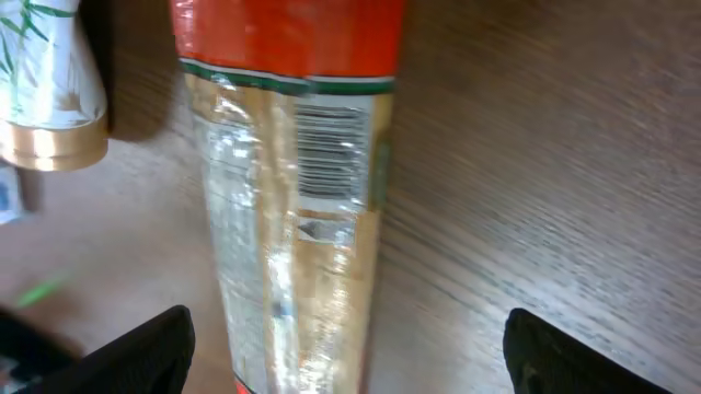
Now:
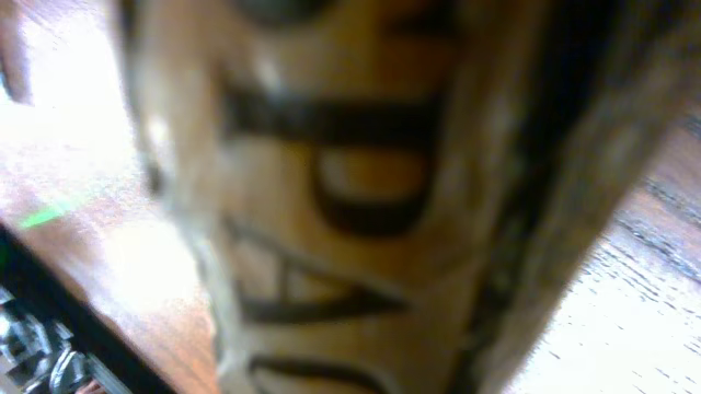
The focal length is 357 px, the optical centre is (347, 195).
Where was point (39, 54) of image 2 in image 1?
[57, 186]
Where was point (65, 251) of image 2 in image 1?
[62, 317]
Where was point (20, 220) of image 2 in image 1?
[18, 300]
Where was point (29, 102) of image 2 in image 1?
[43, 214]
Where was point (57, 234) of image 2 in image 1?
[58, 306]
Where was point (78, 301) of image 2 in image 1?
[74, 361]
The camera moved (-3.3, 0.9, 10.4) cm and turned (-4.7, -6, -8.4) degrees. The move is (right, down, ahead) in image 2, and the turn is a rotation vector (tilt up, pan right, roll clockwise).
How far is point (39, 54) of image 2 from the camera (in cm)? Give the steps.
Match in image 1: (57, 186)
Lens distortion: small
Without the rotation = (57, 186) rotated by (4.7, 6, 8.4) degrees = (118, 121)
Disparity in x = 118 − 39 = 79 px
Pixels from centre = 118 − 347 = -229 px
Depth = (focal length × move right − pixels from centre × move ahead) / disparity = (357 × (-3.3) − (-229) × 10.4) / 79 = (-1178.1 − (-2381.6)) / 79 = 1203.5 / 79 = 15.2 cm
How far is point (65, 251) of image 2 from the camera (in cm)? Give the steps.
Match in image 1: (62, 317)
Lens distortion: small
Without the rotation = (62, 317) rotated by (4.7, 6, 8.4) degrees = (112, 242)
Disparity in x = 112 − 65 = 47 px
Pixels from centre = 112 − 347 = -235 px
Depth = (focal length × move right − pixels from centre × move ahead) / disparity = (357 × (-3.3) − (-235) × 10.4) / 47 = (-1178.1 − (-2444)) / 47 = 1265.9 / 47 = 26.9 cm
